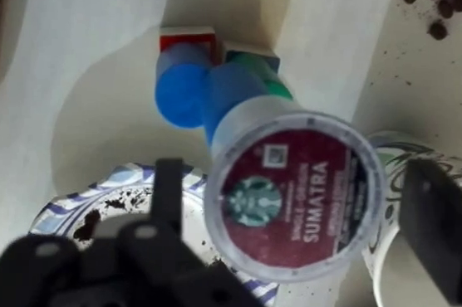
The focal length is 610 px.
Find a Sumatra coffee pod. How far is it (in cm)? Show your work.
Pixel: (295, 180)
Edges: (211, 181), (381, 200)
Span in the image = sqrt((381 - 211)^2 + (200 - 181)^2) = 171 px
Actual span: about 4.9 cm
Depth = focal length * actual span / span in the image = 610 * 4.9 / 171 = 17.5 cm
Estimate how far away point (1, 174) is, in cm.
36.8
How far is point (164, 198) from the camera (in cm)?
13.9
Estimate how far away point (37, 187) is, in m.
0.372
